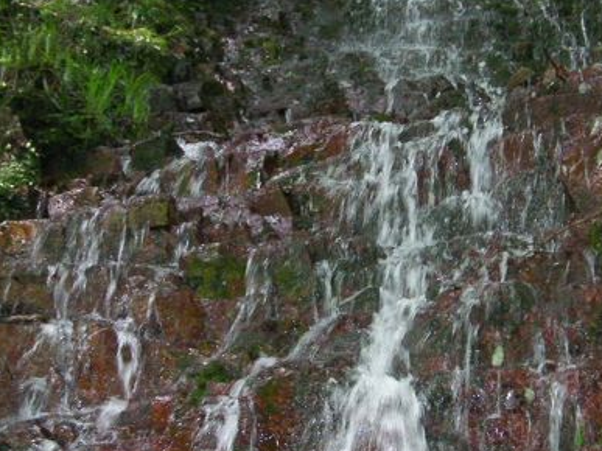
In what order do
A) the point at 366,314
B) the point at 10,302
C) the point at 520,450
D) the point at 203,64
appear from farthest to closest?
the point at 203,64 → the point at 10,302 → the point at 366,314 → the point at 520,450

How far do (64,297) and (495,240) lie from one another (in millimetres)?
3919

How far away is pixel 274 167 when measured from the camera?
892 cm

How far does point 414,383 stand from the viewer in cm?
575

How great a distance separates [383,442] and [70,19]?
775 centimetres

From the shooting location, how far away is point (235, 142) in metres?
9.75

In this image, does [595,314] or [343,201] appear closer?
[595,314]

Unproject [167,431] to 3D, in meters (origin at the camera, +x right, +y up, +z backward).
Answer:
(-0.95, -1.48, -6.09)

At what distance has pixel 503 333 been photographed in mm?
5770

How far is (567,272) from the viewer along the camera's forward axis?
5.91m

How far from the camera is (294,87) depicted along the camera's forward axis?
11.4 meters

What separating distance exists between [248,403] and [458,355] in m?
1.52

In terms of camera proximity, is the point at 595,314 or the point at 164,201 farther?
the point at 164,201

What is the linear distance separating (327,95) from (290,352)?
5.04m

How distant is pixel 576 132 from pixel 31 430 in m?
5.00

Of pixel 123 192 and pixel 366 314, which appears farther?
pixel 123 192

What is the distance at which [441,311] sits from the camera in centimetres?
616

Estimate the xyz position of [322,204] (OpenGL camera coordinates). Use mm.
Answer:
(210, 200, -8073)

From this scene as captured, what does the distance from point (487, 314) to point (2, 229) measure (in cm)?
497

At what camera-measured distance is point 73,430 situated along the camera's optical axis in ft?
21.8

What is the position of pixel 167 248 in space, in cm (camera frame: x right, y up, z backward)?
(-124, -21, -800)

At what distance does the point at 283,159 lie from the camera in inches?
353

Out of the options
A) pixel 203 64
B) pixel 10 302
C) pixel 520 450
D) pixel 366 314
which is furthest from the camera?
pixel 203 64
